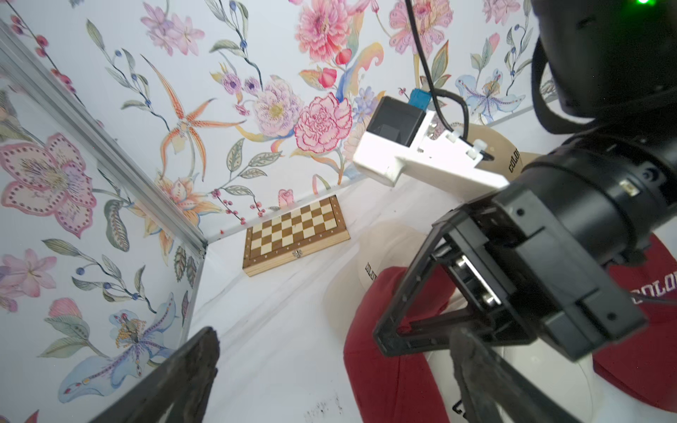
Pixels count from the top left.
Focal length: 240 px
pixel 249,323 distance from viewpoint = 449 millimetres
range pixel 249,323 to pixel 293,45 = 520 millimetres
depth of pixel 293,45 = 482 millimetres
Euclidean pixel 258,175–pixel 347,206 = 244 millimetres
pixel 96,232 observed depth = 440 millimetres
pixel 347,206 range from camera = 591 millimetres
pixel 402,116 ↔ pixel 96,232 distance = 576 millimetres
